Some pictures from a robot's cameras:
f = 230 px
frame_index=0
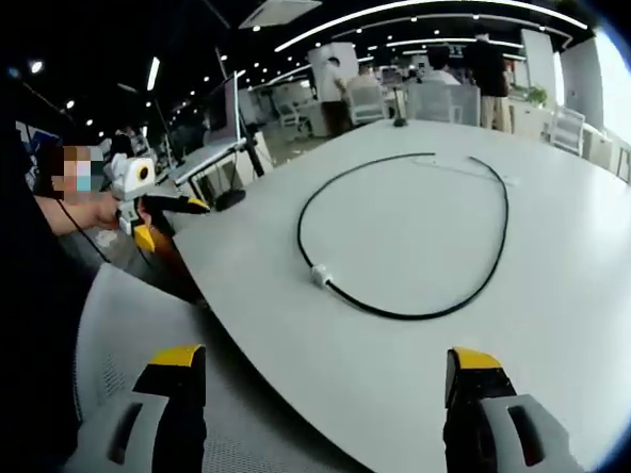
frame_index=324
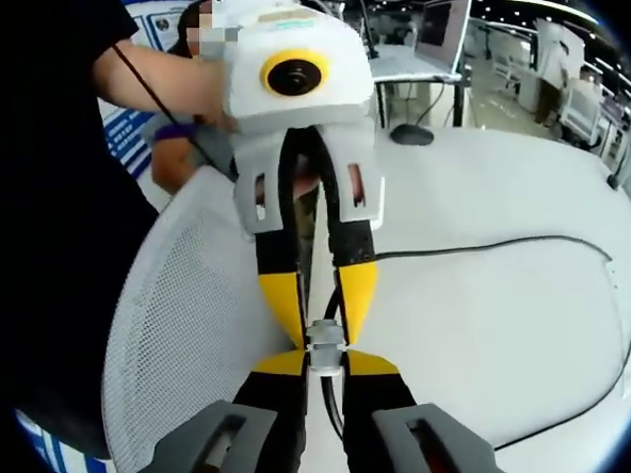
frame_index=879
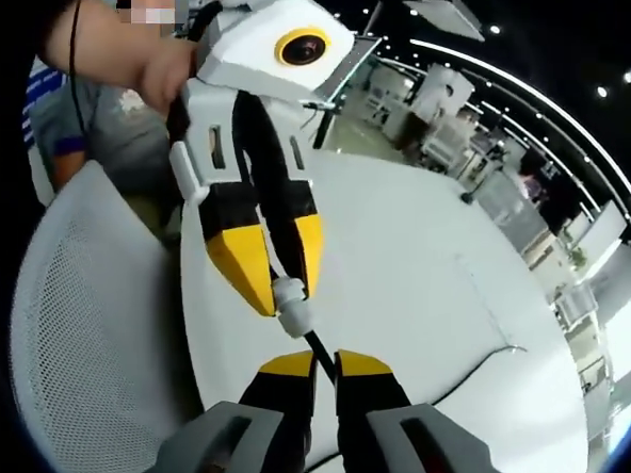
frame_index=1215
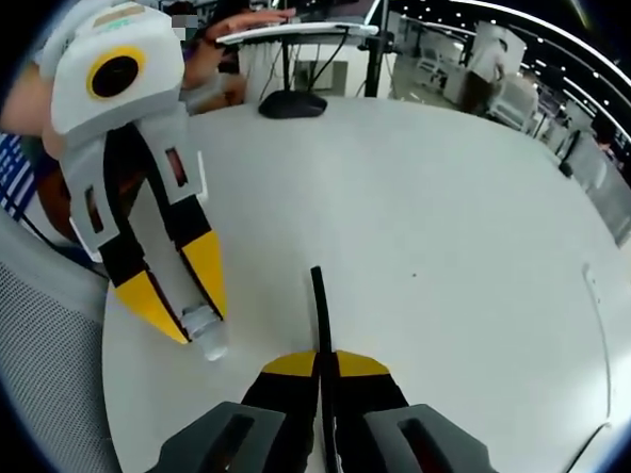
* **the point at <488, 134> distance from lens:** 36 centimetres.
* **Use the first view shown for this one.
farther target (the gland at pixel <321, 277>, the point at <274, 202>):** The point at <274, 202>.
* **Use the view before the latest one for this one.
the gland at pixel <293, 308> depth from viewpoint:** 11 centimetres.
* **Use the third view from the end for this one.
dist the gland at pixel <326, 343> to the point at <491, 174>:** 46 centimetres.
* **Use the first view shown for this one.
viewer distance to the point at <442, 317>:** 22 centimetres.
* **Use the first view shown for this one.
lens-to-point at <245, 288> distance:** 34 centimetres.
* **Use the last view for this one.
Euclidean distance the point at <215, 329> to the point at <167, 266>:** 8 centimetres.
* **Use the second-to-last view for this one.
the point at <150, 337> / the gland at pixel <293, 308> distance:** 23 centimetres.
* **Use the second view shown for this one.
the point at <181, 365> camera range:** 17 centimetres.
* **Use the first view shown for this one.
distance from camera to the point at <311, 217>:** 46 centimetres.
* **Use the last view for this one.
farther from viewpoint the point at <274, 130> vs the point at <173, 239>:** The point at <274, 130>.
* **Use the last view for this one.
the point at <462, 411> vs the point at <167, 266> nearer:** The point at <462, 411>.
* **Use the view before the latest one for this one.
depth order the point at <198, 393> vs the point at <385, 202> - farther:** The point at <385, 202>.
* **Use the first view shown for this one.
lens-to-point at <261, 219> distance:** 51 centimetres.
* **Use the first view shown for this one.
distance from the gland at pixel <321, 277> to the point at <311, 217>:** 18 centimetres.
